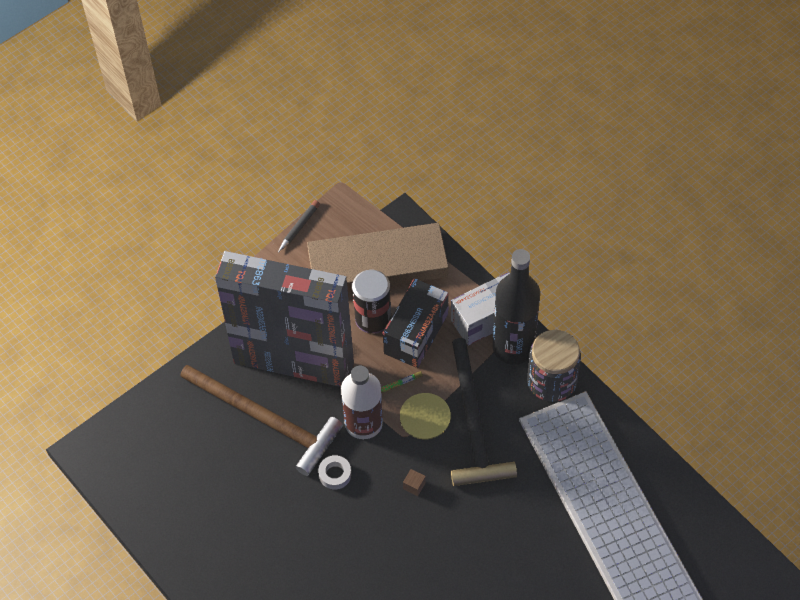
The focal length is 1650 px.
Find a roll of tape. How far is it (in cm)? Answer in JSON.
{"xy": [332, 463], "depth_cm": 284.3}
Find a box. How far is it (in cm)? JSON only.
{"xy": [415, 323], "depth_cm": 290.6}
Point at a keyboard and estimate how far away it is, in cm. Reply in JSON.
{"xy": [606, 503], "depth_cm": 279.1}
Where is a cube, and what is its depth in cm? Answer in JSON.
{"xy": [414, 482], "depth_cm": 280.5}
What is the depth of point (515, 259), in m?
2.71
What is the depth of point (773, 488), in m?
3.74
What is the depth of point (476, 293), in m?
2.94
